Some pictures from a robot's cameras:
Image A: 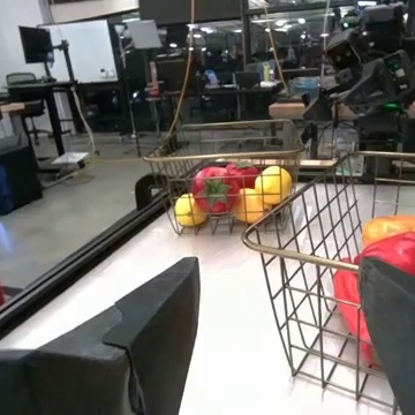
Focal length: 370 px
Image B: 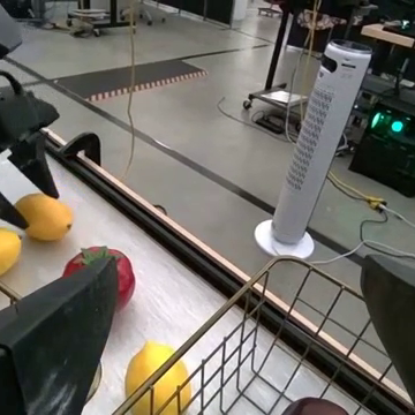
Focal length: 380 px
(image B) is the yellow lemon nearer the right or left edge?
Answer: left
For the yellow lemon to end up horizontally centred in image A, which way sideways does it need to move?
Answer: left
